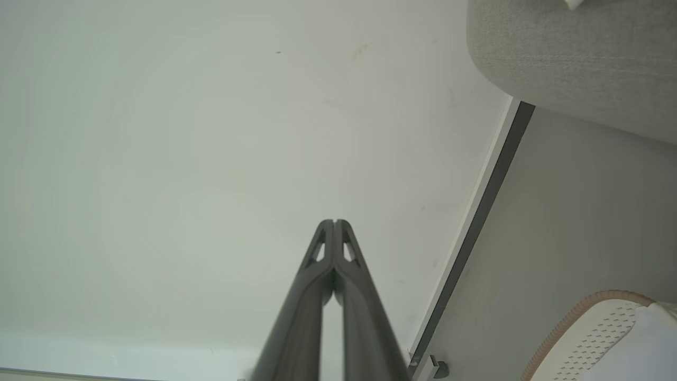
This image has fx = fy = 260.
Of the point at (x=65, y=324) and the point at (x=588, y=187), the lower depth value goes to the point at (x=588, y=187).
The point at (x=156, y=134) and the point at (x=65, y=324) sit about 83.9cm from each other.
Along the camera's viewing axis, the point at (x=574, y=29) is 17.2cm out.
Along the camera's viewing axis, the point at (x=135, y=266) is 76.3cm out.
The point at (x=75, y=90) lies at roughly 51.7cm from the camera.
